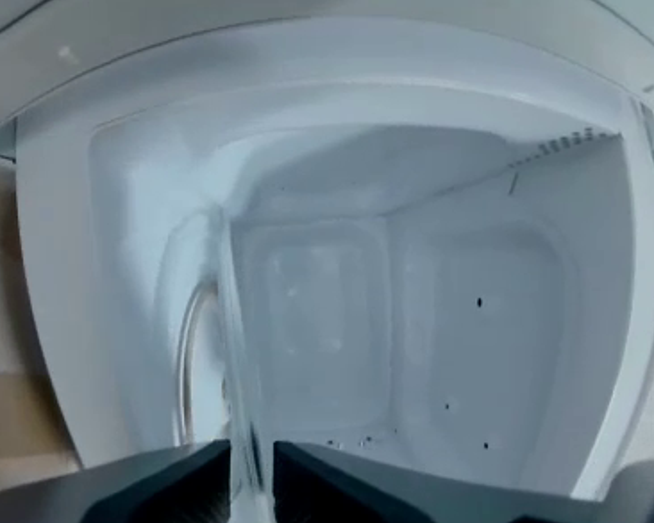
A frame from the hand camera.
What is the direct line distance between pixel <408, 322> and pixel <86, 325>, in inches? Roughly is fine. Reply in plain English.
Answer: Estimated: 12 inches.
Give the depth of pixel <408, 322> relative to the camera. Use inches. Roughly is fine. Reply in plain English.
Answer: The depth is 12 inches.
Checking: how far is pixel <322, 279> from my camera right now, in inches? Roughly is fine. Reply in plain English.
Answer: 13 inches, roughly.
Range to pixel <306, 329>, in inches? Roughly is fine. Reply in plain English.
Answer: Looks like 13 inches.
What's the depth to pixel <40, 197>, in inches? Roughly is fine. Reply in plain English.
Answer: That's 2 inches.
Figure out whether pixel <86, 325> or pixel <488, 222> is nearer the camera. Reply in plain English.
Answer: Should be pixel <86, 325>.
